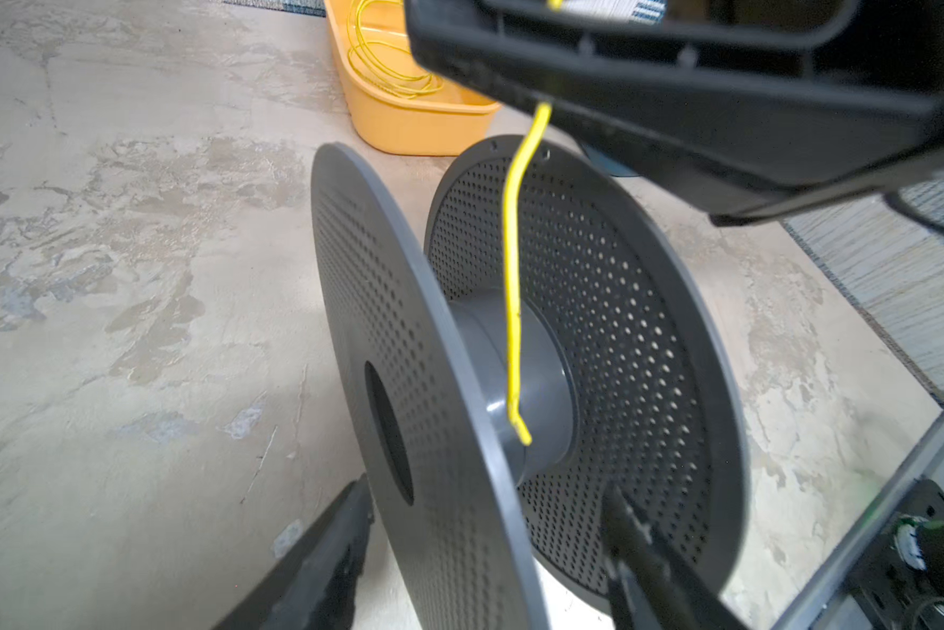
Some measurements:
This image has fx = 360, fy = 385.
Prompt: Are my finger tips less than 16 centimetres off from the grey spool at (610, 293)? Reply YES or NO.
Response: YES

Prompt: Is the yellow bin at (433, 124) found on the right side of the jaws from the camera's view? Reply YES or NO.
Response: NO

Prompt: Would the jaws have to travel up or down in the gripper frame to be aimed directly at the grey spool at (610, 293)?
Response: up

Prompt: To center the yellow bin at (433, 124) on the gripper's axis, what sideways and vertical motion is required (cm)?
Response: 4.5 centimetres left and 7.4 centimetres up

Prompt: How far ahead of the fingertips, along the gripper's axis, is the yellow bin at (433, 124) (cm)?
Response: 31.7 centimetres

